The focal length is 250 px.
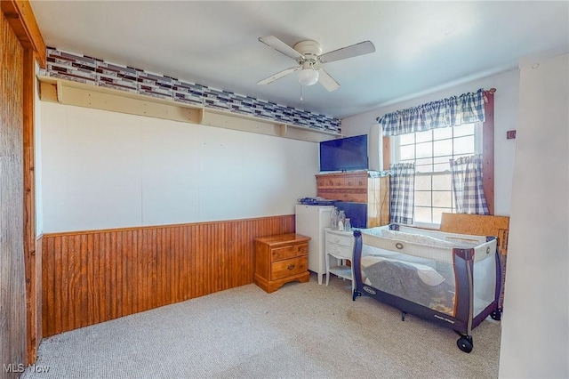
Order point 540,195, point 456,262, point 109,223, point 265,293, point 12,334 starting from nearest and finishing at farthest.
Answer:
point 540,195
point 12,334
point 456,262
point 109,223
point 265,293

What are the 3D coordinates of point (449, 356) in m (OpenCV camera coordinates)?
(1.24, 1.25, 1.92)

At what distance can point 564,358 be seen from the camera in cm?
69

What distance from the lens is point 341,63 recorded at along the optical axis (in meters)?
2.43

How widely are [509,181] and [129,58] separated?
386 centimetres

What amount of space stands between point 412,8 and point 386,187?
2.18 metres

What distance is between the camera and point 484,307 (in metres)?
2.22

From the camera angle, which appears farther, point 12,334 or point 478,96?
point 478,96

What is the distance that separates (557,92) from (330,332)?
219 cm

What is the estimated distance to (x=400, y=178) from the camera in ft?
11.0

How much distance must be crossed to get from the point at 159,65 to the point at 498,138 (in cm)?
350

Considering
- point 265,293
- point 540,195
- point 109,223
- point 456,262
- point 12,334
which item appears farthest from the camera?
point 265,293

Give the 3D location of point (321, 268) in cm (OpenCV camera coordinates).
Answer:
(48, 103, 332)

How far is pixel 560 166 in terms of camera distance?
72cm

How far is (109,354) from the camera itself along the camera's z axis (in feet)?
6.40

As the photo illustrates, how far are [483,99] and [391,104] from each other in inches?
42.4

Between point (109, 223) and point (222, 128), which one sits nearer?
point (109, 223)

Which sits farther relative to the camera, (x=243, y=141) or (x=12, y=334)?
(x=243, y=141)

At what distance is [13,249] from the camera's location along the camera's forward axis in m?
1.56

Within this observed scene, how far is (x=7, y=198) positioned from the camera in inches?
57.5

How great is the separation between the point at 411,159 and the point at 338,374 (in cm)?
269

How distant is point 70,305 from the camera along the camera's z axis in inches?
89.5

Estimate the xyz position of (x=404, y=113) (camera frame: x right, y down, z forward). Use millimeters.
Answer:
(1567, -996, 3340)
